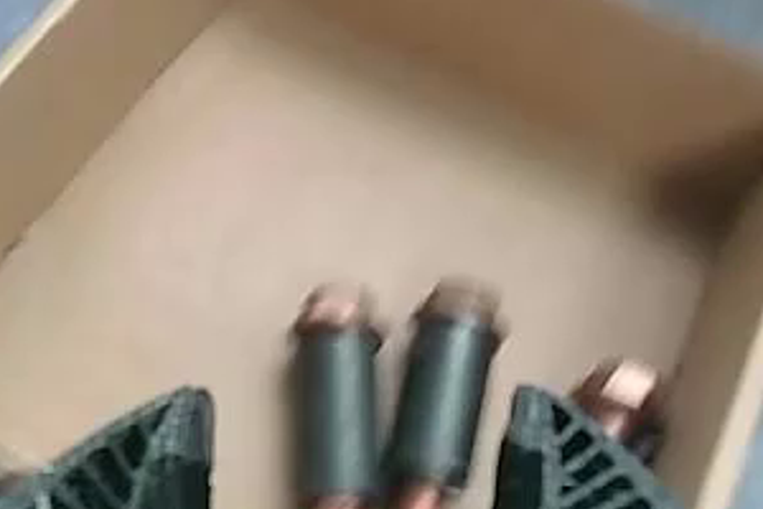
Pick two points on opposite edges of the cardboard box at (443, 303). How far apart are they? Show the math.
Physical size ≈ 15.2 cm
Opposite edges: (15, 46), (737, 480)
Size in the image = √((737 - 15)² + (480 - 46)²) = 842 px
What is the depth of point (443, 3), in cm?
27.7
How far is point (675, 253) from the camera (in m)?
0.273
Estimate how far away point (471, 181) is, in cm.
27.9
